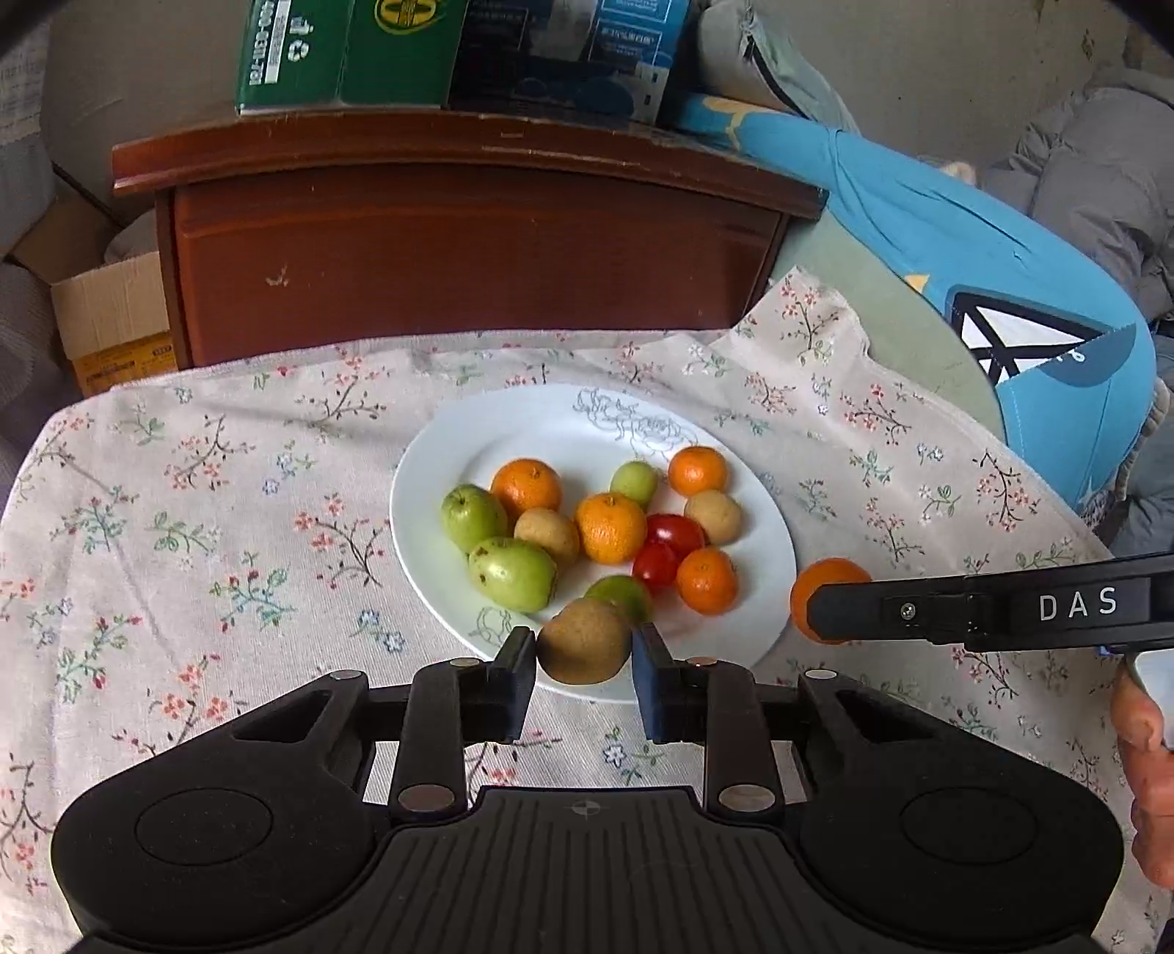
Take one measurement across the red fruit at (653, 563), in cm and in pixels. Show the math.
Real size ≈ 2.0 cm
Opposite edges: (639, 552), (674, 579)
Apparent size = √((674 - 639)² + (579 - 552)²) = 44 px
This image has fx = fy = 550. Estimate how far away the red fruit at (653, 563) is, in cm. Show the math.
Distance from the camera = focal length × real size / apparent size = 550 × 2.0 / 44 = 25.0 cm
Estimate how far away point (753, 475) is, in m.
0.32
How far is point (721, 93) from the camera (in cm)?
45.6
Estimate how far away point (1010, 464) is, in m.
0.28
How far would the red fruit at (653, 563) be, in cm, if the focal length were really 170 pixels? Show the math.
Distance from the camera = focal length × real size / apparent size = 170 × 2.0 / 44 = 7.7 cm
